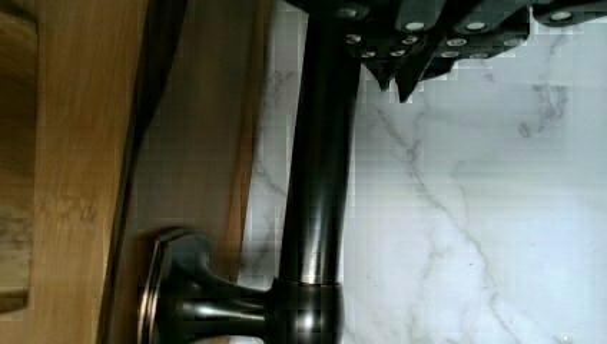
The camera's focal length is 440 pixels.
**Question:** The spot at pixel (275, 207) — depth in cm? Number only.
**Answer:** 22.1

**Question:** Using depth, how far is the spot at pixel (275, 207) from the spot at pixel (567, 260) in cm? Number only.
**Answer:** 14.6

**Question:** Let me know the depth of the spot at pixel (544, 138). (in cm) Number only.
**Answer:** 22.6

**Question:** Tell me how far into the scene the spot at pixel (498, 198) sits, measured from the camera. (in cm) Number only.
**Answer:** 22.4

